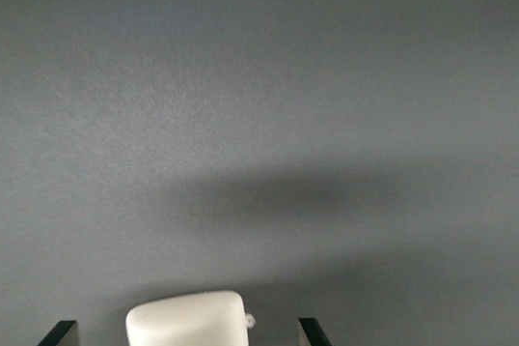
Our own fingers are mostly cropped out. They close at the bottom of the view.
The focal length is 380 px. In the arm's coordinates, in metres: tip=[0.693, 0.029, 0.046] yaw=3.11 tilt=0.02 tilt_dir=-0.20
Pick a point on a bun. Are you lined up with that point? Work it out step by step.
Bun: at (187, 340)
Going straight down, the gripper lands at: (193, 325)
Offset right in the image ≈ -0.003 m
Offset up in the image ≈ -0.007 m
Image right, in the arm's axes = (cos(yaw), sin(yaw)) = (cos(3.11), sin(3.11)) = (-1.000, 0.032)
Image up, in the arm's axes = (-sin(yaw), cos(yaw)) = (-0.032, -1.000)
Move = offset right × image right + offset up × image up = -0.003 × (-1.000, 0.032) + (-0.007) × (-0.032, -1.000) = (0.003, 0.007) m
Target = tip + move = (0.693, 0.029) + (0.003, 0.007) = (0.696, 0.036) m
Distance to move = √(0.003² + 0.007²) = 0.008 m
Lined up (within 0.02 m)? 0.008 < 0.02, so yes
